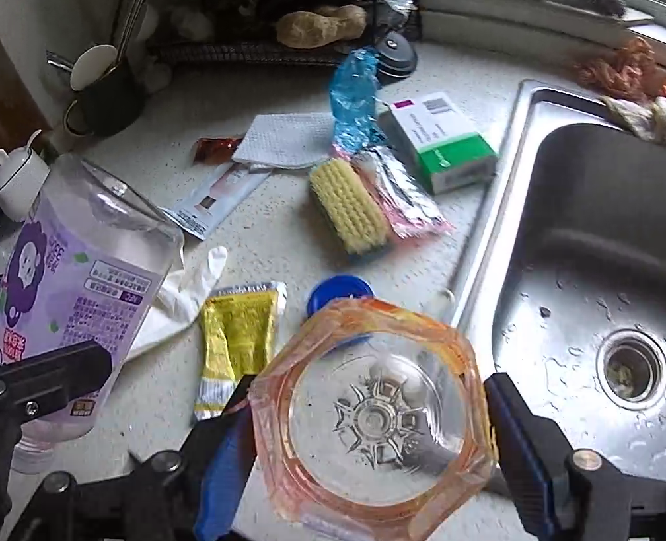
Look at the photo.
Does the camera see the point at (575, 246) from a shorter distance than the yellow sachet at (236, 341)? No.
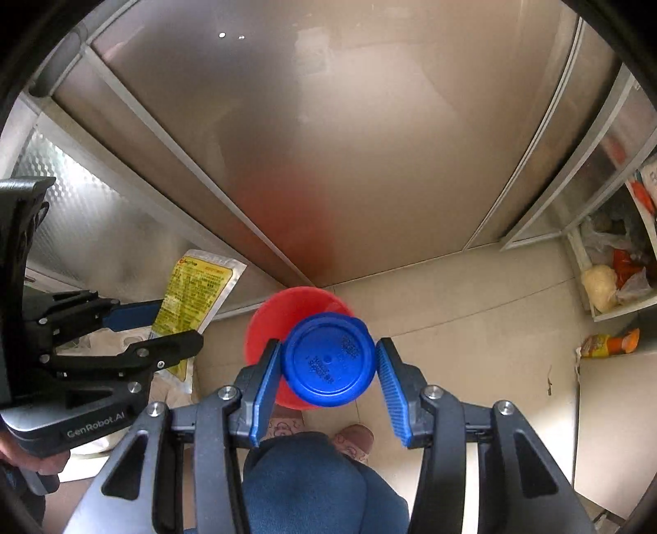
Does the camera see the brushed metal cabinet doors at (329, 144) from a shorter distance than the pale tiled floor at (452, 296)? Yes.
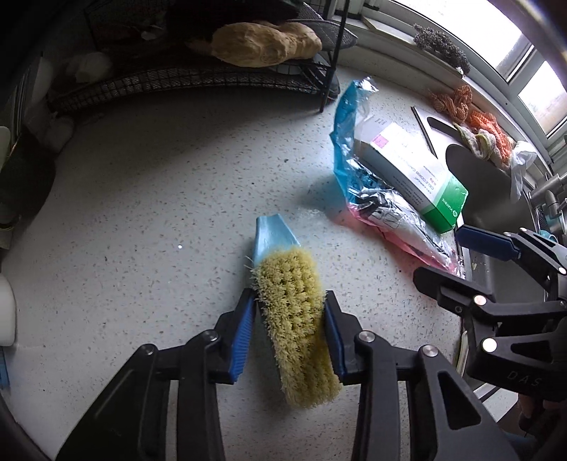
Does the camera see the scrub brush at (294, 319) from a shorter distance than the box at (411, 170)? Yes.
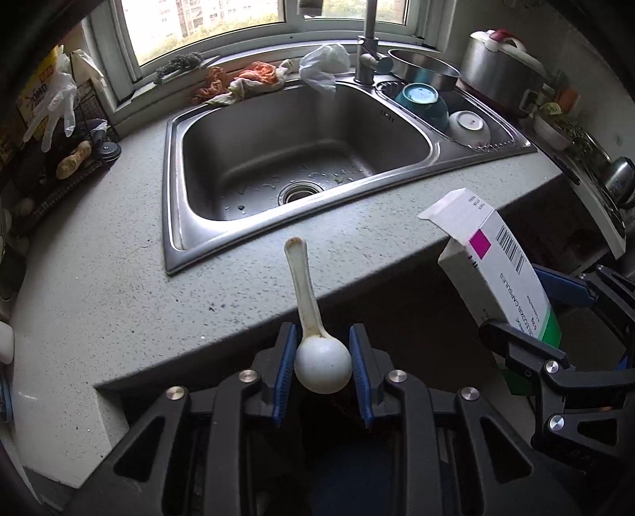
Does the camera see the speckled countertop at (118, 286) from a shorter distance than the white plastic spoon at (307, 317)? No.
